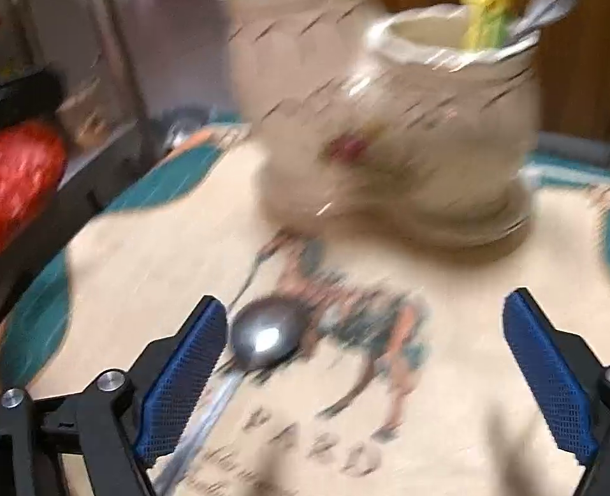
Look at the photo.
Along the camera's viewing axis, the surface at (461, 292) is 0.196 metres out.
The actual distance between the surface at (222, 366) and the surface at (223, 495) is close to 0.069 metres.
As the crow flies, the surface at (373, 154) to the surface at (62, 47) is 0.814 metres.
The segment joining the surface at (580, 381) and the surface at (461, 292) has a length of 0.133 metres.
The range from the camera to the surface at (223, 495) is 0.149 metres.
The nearer to the camera, of the surface at (580, 381) and the surface at (222, 366), is the surface at (580, 381).
The estimated depth of the surface at (68, 49) from the camera is 0.662 metres.
